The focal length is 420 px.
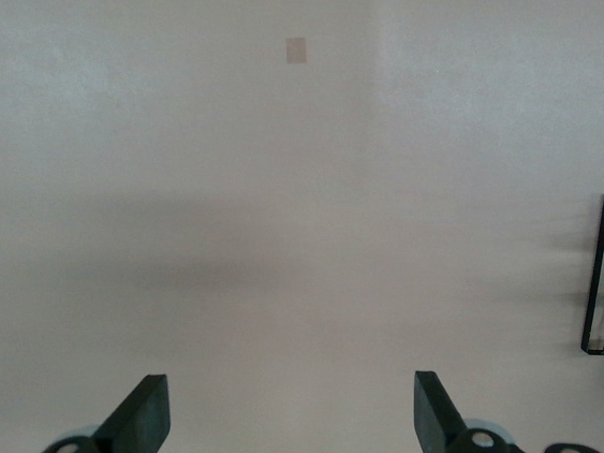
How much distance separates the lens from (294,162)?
53.7 centimetres

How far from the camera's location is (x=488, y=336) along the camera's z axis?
22.41 inches

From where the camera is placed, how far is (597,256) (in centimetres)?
53.6

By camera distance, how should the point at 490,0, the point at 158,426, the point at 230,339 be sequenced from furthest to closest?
the point at 230,339 > the point at 490,0 > the point at 158,426

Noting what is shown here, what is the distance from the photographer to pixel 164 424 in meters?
0.15

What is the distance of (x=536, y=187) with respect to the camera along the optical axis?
0.53m

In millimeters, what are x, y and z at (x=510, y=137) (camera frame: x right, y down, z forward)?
(265, -113, 514)

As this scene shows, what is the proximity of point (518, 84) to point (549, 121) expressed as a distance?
63mm

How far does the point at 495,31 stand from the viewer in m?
0.49

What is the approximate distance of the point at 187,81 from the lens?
0.53 meters

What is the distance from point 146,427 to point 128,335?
0.52 meters

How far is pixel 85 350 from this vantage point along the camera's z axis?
1.999 feet

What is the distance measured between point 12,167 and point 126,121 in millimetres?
168

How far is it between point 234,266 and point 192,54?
27.7 cm

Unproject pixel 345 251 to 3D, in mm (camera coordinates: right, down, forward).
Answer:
(59, 34, 557)

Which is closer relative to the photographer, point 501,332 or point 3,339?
point 501,332

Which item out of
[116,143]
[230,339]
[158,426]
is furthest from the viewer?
[230,339]

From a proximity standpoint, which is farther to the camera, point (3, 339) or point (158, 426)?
point (3, 339)

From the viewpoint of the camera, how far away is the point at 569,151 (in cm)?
51.3

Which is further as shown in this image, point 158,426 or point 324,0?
point 324,0

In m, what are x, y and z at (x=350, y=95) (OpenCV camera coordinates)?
(0.061, -0.164, 0.516)

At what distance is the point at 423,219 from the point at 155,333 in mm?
405

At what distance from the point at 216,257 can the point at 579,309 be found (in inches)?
19.88
